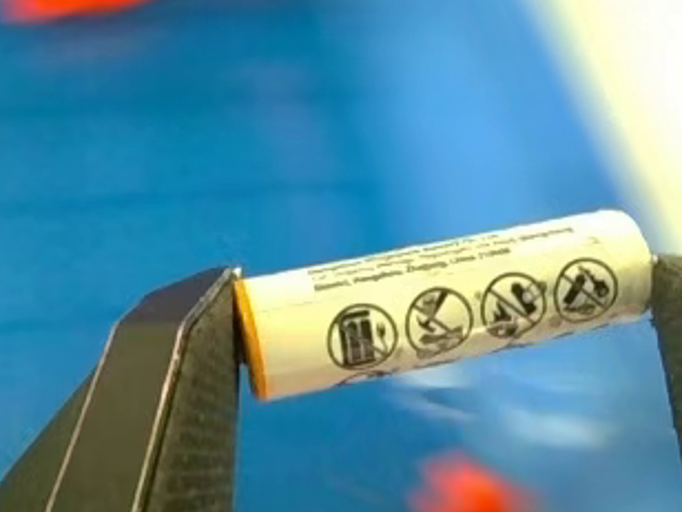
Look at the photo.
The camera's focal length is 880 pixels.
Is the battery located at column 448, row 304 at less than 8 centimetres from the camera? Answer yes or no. No.
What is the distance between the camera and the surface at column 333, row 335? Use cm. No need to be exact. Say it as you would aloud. Ten centimetres.
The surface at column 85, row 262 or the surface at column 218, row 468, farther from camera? The surface at column 85, row 262.
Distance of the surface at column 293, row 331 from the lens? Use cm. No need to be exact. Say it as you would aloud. Ten centimetres.
